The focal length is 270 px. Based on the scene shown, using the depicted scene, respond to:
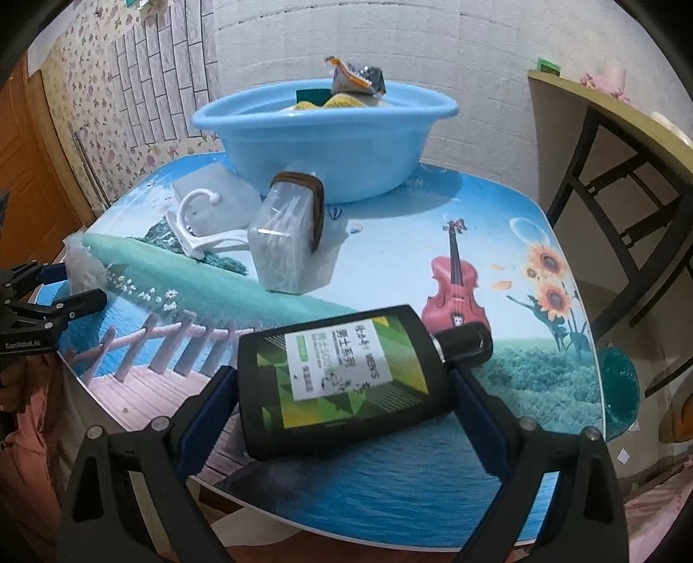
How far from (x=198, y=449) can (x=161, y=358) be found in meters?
0.091

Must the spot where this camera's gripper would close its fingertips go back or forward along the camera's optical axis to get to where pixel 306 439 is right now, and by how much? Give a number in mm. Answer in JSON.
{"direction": "back", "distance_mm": 38}

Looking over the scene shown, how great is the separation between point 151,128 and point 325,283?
3.929 feet

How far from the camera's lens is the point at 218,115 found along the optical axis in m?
0.212

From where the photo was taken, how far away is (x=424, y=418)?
3.85 inches

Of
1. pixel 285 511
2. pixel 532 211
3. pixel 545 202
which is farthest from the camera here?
pixel 545 202

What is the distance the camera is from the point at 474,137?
0.580m

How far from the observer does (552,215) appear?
557 mm

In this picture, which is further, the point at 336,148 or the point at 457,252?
the point at 457,252

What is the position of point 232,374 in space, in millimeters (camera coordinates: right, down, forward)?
(-49, 36, 106)

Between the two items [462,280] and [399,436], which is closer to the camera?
[399,436]

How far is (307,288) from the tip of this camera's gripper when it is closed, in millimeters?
59

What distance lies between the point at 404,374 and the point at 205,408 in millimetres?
79

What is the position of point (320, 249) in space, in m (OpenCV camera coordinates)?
(-0.017, -0.031, 0.191)

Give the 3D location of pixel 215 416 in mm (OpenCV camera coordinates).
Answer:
(-49, 47, 84)

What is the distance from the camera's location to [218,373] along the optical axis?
101mm

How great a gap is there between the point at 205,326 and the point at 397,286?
0.124 meters

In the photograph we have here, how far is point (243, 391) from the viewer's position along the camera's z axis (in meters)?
0.100

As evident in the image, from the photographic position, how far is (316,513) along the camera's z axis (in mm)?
85

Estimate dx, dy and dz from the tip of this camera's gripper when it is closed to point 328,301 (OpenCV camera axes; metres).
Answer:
(-0.011, -0.031, 0.031)

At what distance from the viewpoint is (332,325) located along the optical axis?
123 millimetres

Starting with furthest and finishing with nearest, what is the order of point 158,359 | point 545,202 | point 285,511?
point 545,202, point 158,359, point 285,511

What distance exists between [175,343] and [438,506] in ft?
0.555

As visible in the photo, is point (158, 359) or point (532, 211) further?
point (532, 211)

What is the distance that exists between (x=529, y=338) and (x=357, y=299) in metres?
0.117

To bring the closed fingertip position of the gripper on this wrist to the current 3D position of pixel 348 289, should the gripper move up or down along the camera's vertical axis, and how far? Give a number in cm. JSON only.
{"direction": "up", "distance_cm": 3.8}

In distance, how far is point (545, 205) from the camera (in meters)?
0.645
